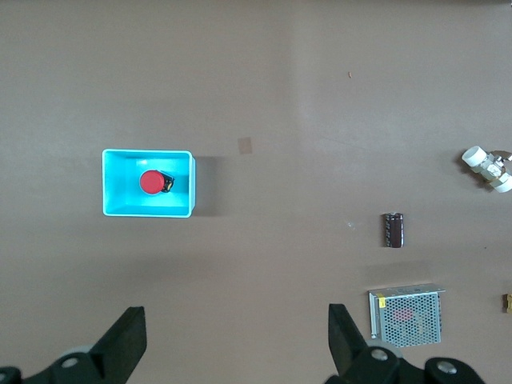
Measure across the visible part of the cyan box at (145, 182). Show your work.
Real span ≈ 14.9 cm
Endpoints: (103, 182), (194, 184)
Span in pixels = sqrt((194 - 103)^2 + (184 - 182)^2) = 91 px
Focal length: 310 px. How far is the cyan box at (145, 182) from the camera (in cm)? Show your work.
Depth = focal length * real span / span in pixels = 310 * 14.9 / 91 = 50.8 cm
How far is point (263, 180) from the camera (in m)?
0.574
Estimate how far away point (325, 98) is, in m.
0.565
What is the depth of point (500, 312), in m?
0.601
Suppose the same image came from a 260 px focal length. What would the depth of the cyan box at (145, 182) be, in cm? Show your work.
Depth = focal length * real span / span in pixels = 260 * 14.9 / 91 = 42.6 cm
